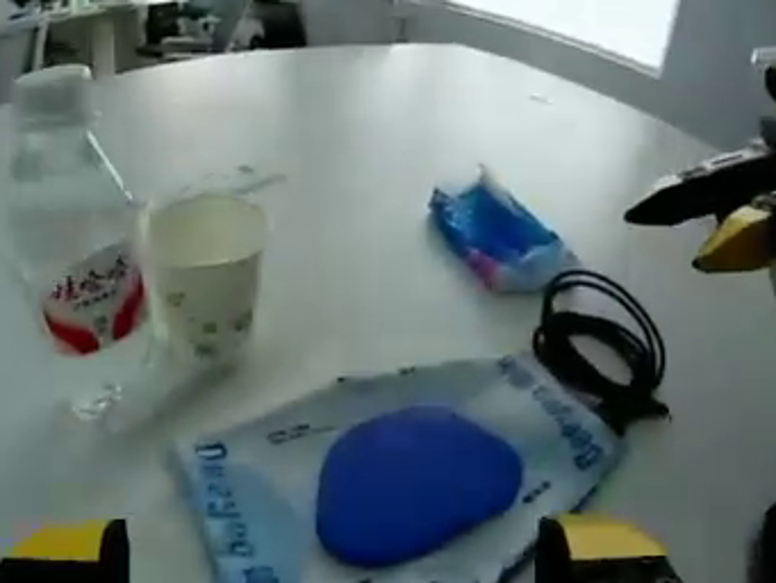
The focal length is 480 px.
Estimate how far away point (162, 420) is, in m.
0.234
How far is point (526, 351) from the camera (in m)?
0.294
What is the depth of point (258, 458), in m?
0.215
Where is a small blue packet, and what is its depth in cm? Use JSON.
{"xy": [497, 235], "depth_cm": 39.3}
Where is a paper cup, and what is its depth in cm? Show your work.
Position in the image: (203, 240)
Edges: (204, 194), (204, 363)
Size in the image = 363 − 194 = 169 px
Real size ≈ 9.2 cm
Distance from the camera = focal length × real size ÷ size in the image = 480 × 9.2 ÷ 169 = 26.1 cm
